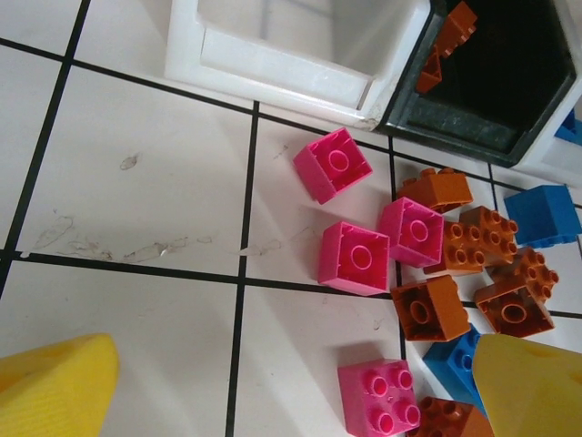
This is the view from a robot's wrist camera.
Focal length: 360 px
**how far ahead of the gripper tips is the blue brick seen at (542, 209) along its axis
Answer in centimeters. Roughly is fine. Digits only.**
17

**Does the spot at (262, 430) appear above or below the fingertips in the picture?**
Below.

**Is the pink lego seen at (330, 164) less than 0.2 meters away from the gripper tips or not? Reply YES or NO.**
YES.

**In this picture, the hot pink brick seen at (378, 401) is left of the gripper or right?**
right

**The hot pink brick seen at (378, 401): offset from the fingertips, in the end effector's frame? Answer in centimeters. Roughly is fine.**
4 right / 8 down / 5 forward

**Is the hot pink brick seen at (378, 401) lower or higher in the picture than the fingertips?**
Lower.

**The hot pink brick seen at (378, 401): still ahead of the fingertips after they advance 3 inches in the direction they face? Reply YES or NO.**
NO.

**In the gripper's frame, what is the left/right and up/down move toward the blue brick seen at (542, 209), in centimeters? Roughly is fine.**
18 right / 4 down

